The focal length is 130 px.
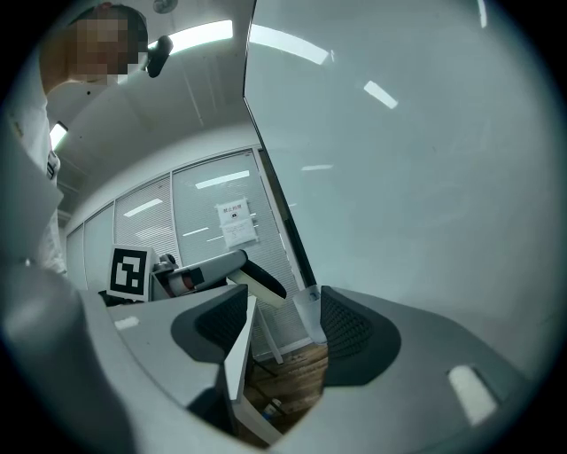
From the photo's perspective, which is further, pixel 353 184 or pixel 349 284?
pixel 349 284

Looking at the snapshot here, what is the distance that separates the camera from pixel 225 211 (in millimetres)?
1294

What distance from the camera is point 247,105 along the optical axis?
397mm

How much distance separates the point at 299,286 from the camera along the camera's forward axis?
4.106 feet

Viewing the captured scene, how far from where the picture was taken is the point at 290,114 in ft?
0.642

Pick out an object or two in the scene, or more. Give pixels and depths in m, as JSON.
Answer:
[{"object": "held eraser", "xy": [258, 281], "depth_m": 0.189}, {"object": "box", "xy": [310, 313], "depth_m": 0.207}]

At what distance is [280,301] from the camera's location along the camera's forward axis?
0.598 feet

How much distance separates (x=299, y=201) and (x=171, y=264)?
0.812 ft

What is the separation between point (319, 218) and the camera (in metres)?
0.221

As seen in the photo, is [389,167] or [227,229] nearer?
[389,167]

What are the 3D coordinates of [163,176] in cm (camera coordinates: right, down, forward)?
(-148.7, -58.7, 127.1)

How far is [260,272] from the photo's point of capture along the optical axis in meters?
0.194

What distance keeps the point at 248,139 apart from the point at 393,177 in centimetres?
184.9

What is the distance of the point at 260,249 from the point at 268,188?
2.155ft

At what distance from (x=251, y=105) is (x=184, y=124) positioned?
79.92 inches

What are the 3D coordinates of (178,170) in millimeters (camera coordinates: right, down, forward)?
(-1271, -648, 1306)

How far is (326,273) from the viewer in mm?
243

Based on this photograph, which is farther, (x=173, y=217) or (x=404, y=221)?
(x=173, y=217)
